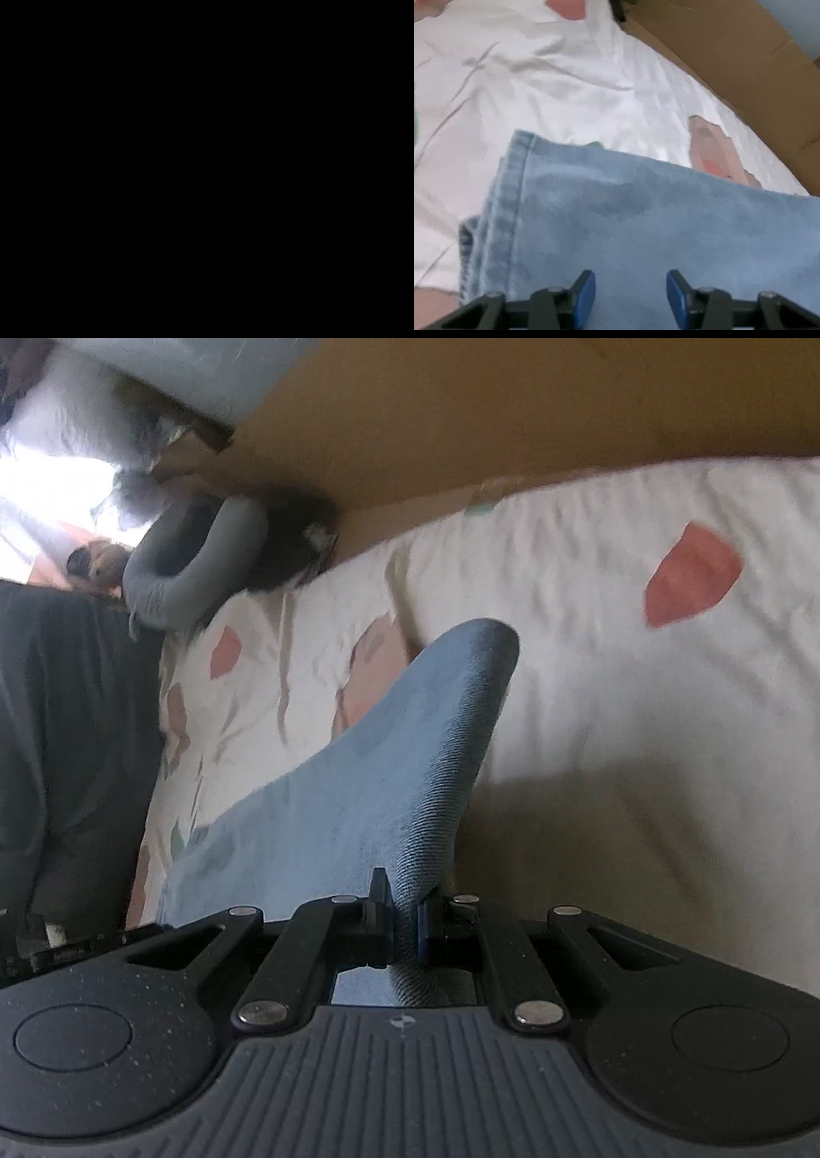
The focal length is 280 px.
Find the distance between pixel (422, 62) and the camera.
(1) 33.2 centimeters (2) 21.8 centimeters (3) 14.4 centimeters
(2) 21.8 centimeters
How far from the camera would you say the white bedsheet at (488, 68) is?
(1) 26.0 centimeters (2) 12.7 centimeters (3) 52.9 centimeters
(1) 26.0 centimeters
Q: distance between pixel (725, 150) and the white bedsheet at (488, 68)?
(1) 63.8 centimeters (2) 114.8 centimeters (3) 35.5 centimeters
(3) 35.5 centimeters
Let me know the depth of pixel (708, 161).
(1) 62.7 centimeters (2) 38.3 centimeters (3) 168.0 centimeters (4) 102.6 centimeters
(2) 38.3 centimeters
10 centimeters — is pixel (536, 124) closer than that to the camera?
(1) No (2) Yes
(1) No
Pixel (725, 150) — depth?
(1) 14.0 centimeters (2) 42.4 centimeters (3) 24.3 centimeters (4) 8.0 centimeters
(2) 42.4 centimeters
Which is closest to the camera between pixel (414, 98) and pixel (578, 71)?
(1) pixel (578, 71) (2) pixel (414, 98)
(2) pixel (414, 98)
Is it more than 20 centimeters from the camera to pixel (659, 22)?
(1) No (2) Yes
(2) Yes
